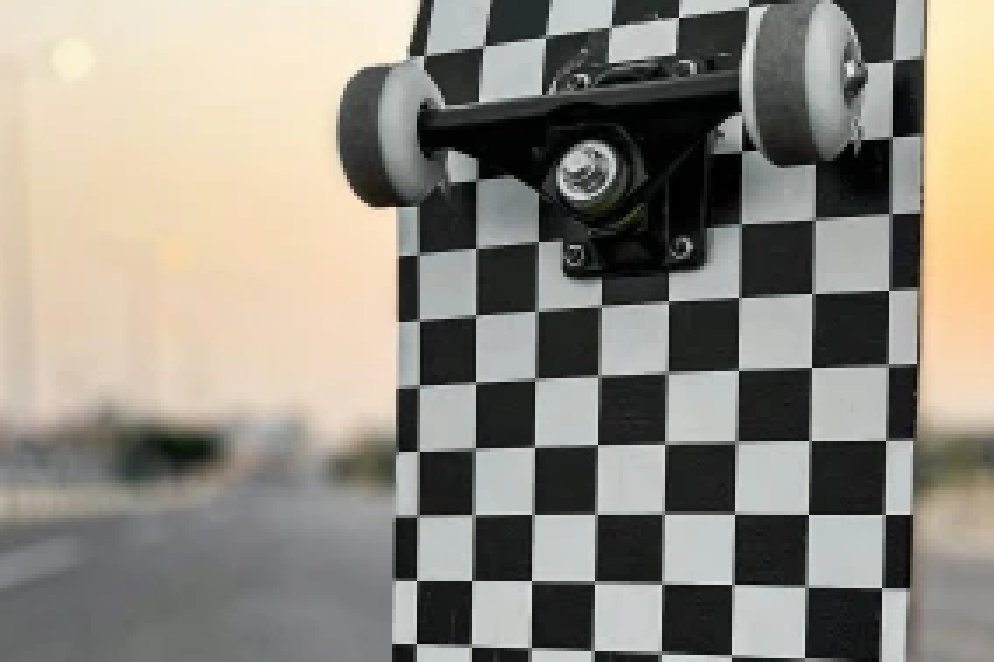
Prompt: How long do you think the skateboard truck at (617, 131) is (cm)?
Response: 19.7 cm.

